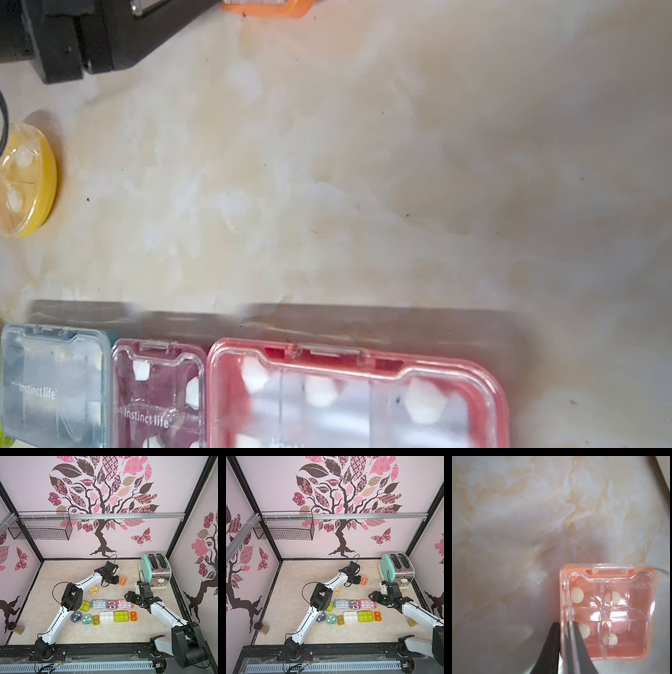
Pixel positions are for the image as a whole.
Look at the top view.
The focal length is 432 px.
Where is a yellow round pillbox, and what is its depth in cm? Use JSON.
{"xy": [24, 182], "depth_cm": 30.5}
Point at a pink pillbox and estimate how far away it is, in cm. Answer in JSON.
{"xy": [357, 442], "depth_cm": 15.8}
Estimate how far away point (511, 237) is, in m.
0.150
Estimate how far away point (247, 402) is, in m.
0.184
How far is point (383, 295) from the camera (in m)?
0.174
